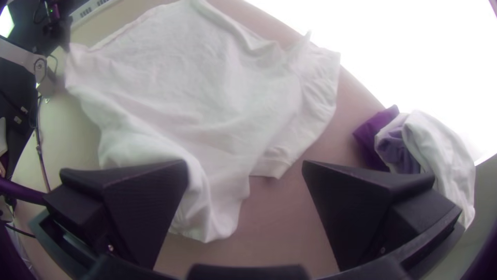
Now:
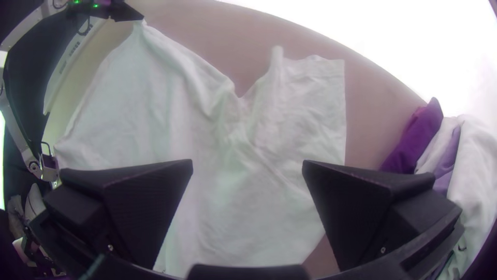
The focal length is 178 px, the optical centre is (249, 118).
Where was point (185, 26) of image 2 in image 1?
[235, 6]
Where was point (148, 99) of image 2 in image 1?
[199, 38]
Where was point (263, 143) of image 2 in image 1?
[284, 83]
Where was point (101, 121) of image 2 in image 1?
[141, 44]
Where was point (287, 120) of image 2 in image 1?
[300, 76]
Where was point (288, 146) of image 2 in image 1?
[299, 90]
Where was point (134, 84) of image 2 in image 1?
[186, 27]
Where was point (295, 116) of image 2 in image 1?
[305, 76]
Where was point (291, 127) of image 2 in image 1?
[302, 81]
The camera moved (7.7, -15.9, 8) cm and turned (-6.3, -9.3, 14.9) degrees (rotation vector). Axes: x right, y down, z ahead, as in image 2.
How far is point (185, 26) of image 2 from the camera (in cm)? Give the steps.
Same point in image 1: (235, 6)
Lens distortion: too large to triangulate
Depth ≈ 32.9 cm
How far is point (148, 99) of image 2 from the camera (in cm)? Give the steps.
Same point in image 1: (199, 38)
Lens distortion: too large to triangulate
Depth ≈ 28.2 cm
